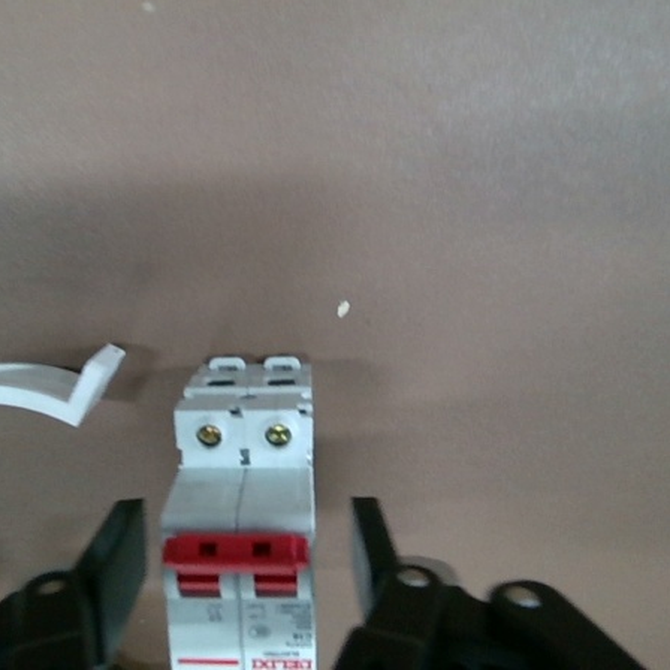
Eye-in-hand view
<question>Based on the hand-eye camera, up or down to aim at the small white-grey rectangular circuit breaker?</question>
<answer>Up.</answer>
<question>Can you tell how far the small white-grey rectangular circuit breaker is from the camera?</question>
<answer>Approximately 5.4 inches.</answer>
